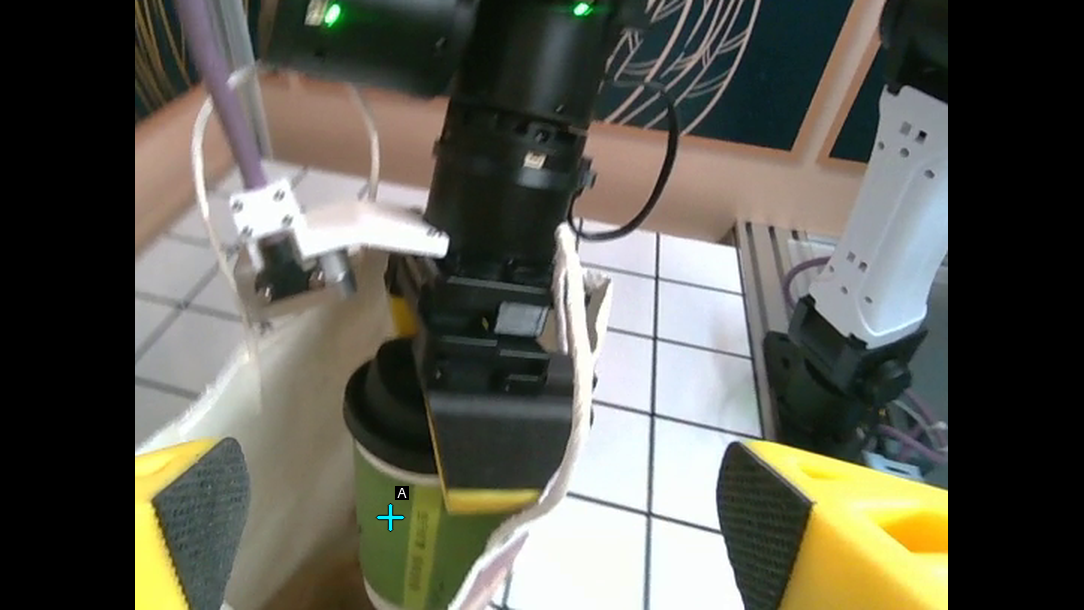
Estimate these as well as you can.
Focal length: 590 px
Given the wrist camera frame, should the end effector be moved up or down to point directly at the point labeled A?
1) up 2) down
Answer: 2
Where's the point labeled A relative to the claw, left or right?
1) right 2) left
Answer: 2
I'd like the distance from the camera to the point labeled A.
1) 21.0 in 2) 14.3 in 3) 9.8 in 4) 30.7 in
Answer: 3
